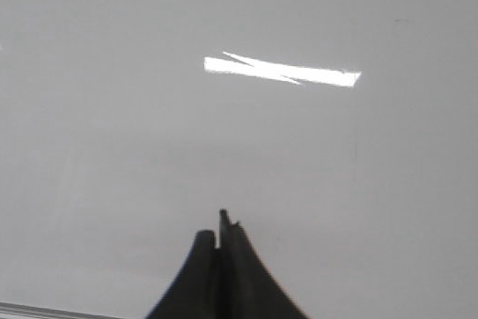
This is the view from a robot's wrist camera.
Along where the gripper points, the separation between its tips and the bottom rail at pixel (34, 313) is 7 inches.
The lateral move that lines the hand up with the bottom rail at pixel (34, 313) is 6 inches left.
In the wrist camera image, pointing straight at the bottom rail at pixel (34, 313) requires the gripper to move down.
